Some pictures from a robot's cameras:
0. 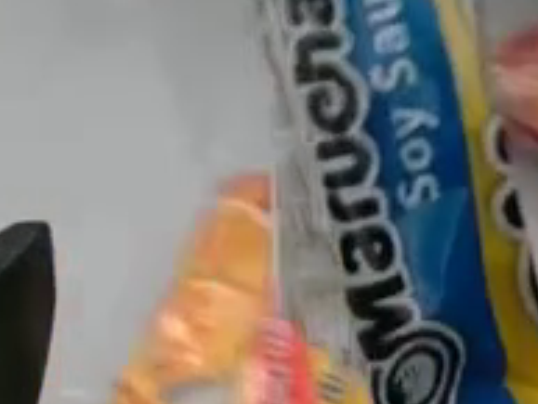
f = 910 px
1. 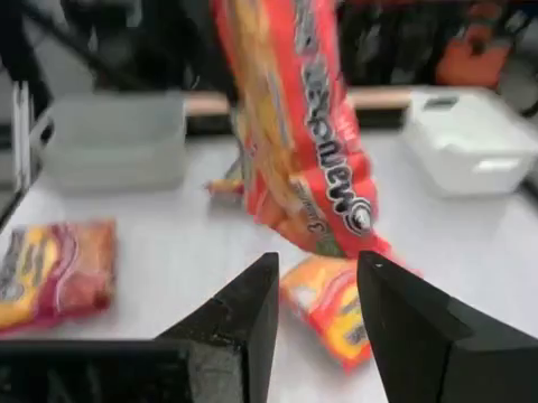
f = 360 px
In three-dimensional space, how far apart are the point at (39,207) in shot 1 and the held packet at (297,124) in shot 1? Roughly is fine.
About 49cm.

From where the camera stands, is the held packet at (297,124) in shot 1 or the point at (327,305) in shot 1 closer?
The held packet at (297,124) in shot 1 is nearer the lens.

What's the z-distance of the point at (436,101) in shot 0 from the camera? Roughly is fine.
I'd estimate 13cm.

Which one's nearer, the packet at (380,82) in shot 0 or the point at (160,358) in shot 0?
The packet at (380,82) in shot 0 sits closer.

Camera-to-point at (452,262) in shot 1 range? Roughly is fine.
Maybe 42cm.

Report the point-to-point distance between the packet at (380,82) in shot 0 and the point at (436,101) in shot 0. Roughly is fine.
Straight line: 1cm.

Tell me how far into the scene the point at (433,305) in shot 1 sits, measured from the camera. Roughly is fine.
The depth is 7cm.

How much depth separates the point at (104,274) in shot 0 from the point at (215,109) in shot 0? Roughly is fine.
Something like 6cm.

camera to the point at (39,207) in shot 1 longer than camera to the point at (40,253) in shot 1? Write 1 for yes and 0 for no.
1

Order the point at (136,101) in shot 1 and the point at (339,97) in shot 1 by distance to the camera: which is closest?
That would be the point at (339,97) in shot 1.

